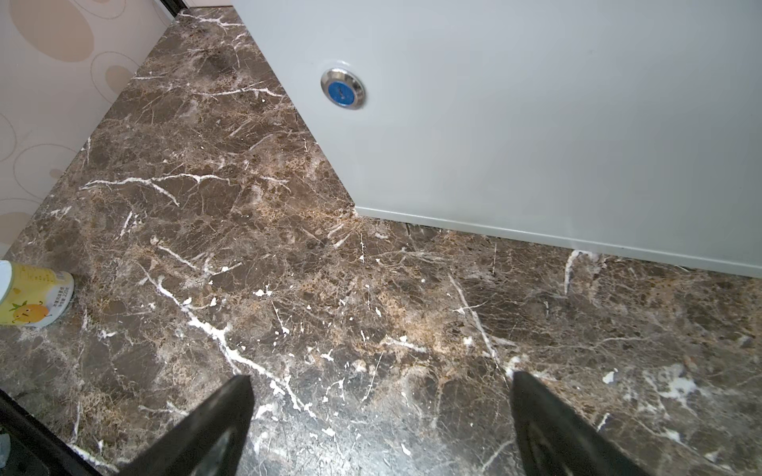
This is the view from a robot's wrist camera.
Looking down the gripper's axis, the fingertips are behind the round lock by 0.108 m.
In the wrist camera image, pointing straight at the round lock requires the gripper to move up.
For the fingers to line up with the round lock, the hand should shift 0.019 m to the left.
